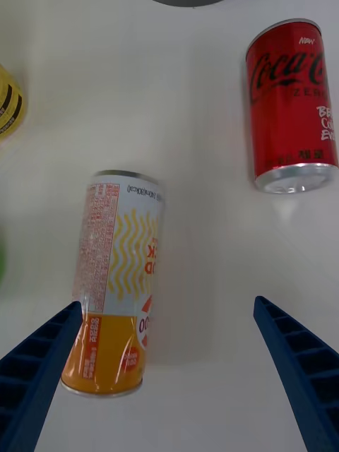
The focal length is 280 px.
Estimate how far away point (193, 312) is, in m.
0.205
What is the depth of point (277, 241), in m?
0.209
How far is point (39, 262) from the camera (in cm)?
21.9
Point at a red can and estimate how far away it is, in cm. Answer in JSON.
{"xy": [293, 137], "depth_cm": 17.0}
